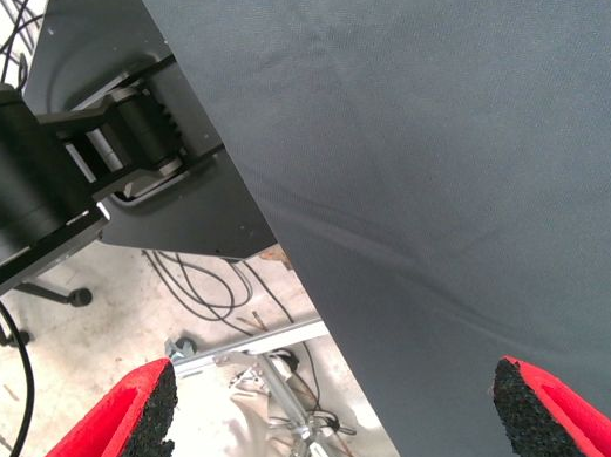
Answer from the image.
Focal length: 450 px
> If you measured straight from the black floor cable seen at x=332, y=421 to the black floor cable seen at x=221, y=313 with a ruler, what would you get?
54.6 cm.
